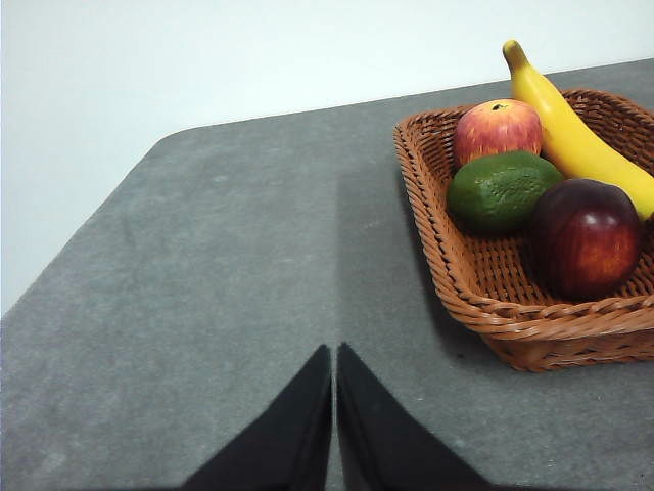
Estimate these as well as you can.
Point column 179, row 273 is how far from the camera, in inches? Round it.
15
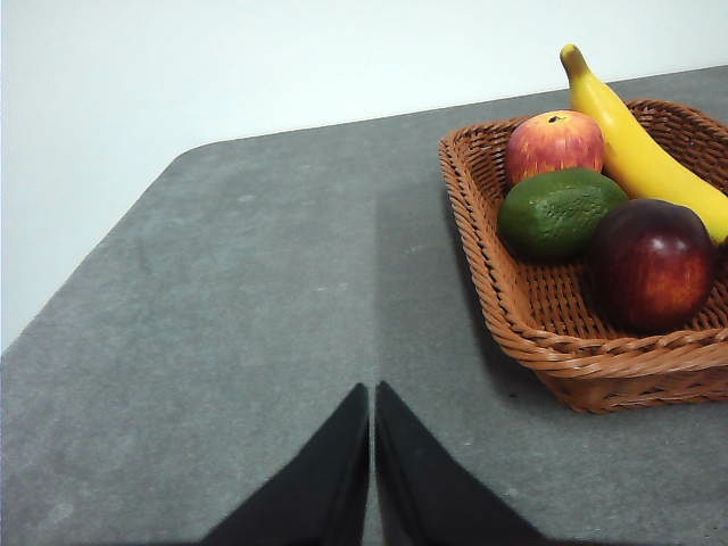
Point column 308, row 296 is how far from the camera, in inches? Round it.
15
